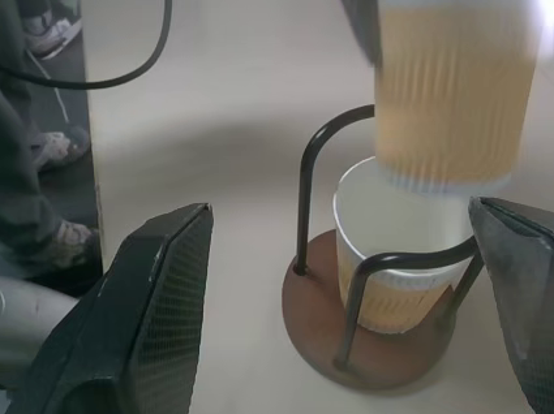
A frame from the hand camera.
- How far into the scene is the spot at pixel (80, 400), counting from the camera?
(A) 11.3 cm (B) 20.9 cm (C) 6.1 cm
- (C)
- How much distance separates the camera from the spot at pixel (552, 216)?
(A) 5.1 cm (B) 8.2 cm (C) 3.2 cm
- (B)
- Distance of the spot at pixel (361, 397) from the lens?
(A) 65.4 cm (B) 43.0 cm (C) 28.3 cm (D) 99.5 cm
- (C)
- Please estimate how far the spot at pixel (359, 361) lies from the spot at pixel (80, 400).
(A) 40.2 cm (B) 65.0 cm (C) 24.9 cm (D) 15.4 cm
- (C)
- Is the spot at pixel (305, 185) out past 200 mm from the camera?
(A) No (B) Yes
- (B)
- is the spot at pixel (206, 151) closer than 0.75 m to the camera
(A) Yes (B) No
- (A)
